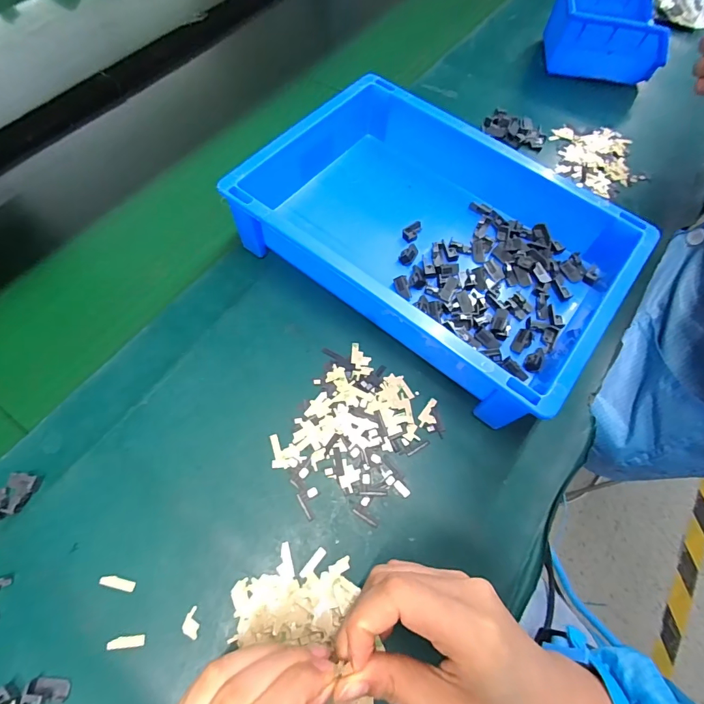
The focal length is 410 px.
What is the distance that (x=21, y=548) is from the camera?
270 mm

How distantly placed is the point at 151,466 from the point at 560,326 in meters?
0.35

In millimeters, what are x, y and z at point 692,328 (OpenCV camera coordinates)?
(391, -27, 466)

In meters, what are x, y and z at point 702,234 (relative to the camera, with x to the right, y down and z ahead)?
(0.423, -0.142, 0.489)

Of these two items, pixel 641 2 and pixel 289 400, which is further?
pixel 641 2

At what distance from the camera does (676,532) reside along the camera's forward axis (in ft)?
3.16

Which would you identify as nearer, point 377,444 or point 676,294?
point 377,444

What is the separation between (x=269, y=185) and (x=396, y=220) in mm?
125

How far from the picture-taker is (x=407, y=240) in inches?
15.03

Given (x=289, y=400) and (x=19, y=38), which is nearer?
(x=289, y=400)

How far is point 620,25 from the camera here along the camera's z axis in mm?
478

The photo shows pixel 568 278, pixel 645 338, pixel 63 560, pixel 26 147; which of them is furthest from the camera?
pixel 645 338

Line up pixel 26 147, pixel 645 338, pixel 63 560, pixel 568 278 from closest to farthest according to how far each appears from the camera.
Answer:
pixel 63 560 < pixel 568 278 < pixel 26 147 < pixel 645 338

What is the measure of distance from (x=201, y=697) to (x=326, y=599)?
0.10 m

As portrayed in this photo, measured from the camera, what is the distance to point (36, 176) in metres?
0.43

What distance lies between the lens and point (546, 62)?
0.54 m

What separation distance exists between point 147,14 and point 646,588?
148.8cm

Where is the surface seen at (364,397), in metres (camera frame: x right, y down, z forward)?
(0.010, 0.037, 0.328)

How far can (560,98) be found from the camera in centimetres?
52.6

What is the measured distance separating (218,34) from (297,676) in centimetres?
73.3

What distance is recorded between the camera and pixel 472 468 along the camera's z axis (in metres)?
0.32

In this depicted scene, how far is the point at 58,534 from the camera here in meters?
0.27

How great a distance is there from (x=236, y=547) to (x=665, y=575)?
1.08 meters
